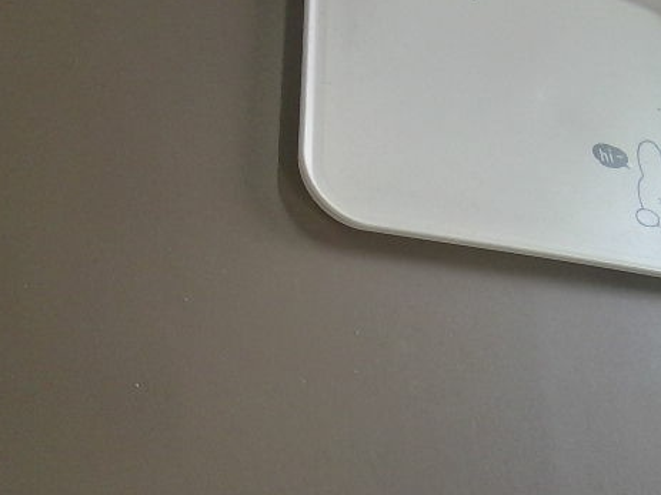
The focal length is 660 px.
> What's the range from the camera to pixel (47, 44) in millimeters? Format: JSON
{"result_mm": 297}
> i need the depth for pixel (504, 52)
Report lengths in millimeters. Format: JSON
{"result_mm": 397}
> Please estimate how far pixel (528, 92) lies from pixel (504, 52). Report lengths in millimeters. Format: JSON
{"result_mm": 28}
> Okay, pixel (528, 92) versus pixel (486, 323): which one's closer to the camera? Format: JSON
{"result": "pixel (486, 323)"}
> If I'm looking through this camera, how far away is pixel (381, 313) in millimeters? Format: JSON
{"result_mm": 312}
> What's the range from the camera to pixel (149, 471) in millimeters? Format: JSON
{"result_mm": 255}
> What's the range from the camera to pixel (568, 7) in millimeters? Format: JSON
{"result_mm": 432}
